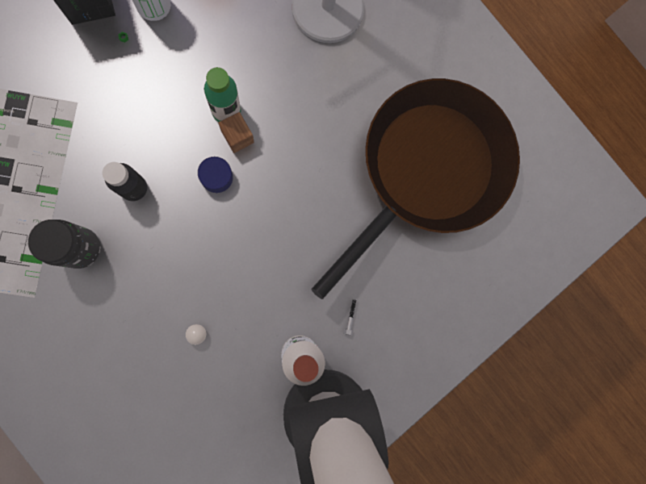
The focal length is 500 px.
What's the distance to pixel (584,118) from the camera position in millimeters? A rough figure will do. Tell me briefly. Roughly 1509 millimetres from the viewpoint.
distance camera the bottle at (221,93)
(in millimeters) A rough figure will do. Tell me briefly. Close to 678 millimetres.
What's the range from the camera to the ball at (195,334) in millimeters? A rough figure will do. Tell me briefly. 708 millimetres from the camera.
Let me know whether the pan at (434,164) is farther from the camera than 1000 millimetres. Return a boolean. False
The cylinder at (215,174) — depth in millimeters? A rough figure will do. Tell me briefly. 735 millimetres or so.
Depth estimate for pixel (134,210), please. (in millimeters) A rough figure will do. Tell me briefly. 747 millimetres from the camera.
please estimate depth for pixel (139,114)
(in millimeters) A rough figure will do. Tell me briefly. 763 millimetres, roughly.
If I'm looking through this camera, how far away is pixel (505,129) in millimeters? A rough figure will do. Tell me briefly. Maybe 776 millimetres.
